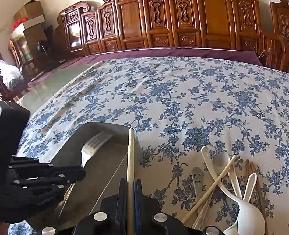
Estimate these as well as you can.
Q: Give the depth of the smiley-handled utensil at <197, 177> relative to the camera. Report lengths in cm. Digits only.
A: 22.8
Q: Which has the larger depth value, the blue floral cloth at <212, 102> or the point at <199, 39>?
A: point at <199, 39>
Q: How far away does the tray at <77, 191> sit from the point where this was shot? Report lengths in cm. Digits only.
A: 23.9
Q: Please tell me the depth of the point at <169, 194> as seen from the camera. Report lengths in cm. Digits only.
A: 21.4
Q: how far apart the smiley-handled utensil at <197, 177> and the blue floral cloth at <212, 102>
Report lengths in cm. Digits only.
A: 20.2
Q: Based on this photo, what's the distance between the point at <185, 10> and the point at <199, 39>? Report lengths in cm. Digits only.
A: 25.6
Q: What's the range from the camera to the point at <75, 120>? Report lengths in cm. Digits only.
A: 41.5
Q: the point at <185, 10> or the point at <9, 150> nearer to camera
A: point at <9, 150>
